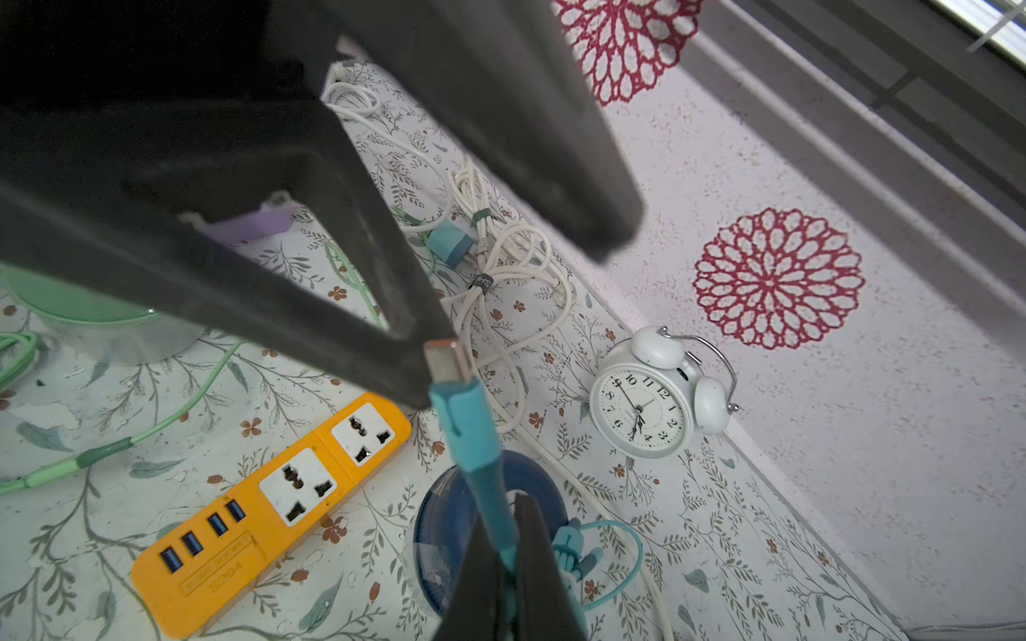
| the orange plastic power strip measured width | 4.9 centimetres |
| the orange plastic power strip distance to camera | 19.6 centimetres |
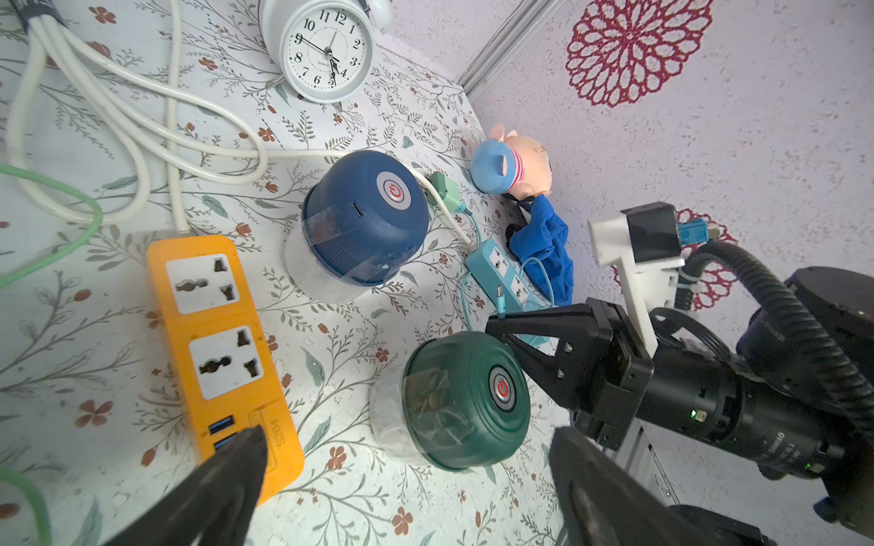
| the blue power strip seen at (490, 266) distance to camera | 40.5 centimetres |
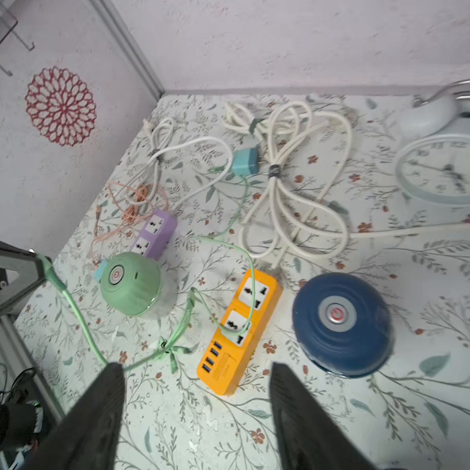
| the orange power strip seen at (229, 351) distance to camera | 34.9 centimetres |
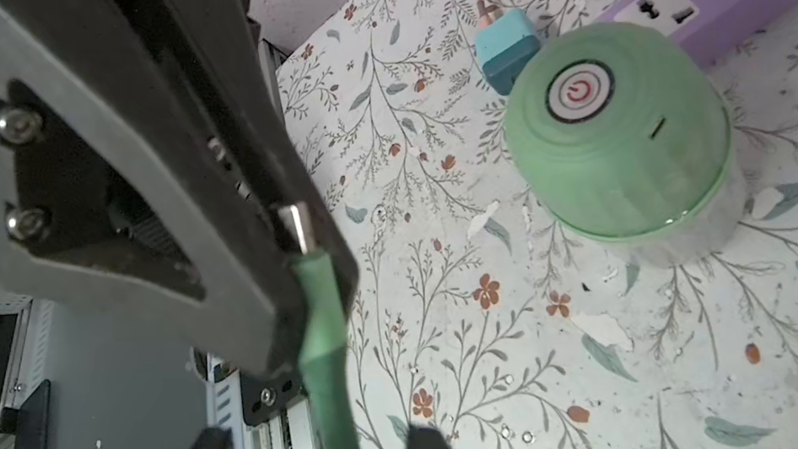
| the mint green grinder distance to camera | 23.1 centimetres |
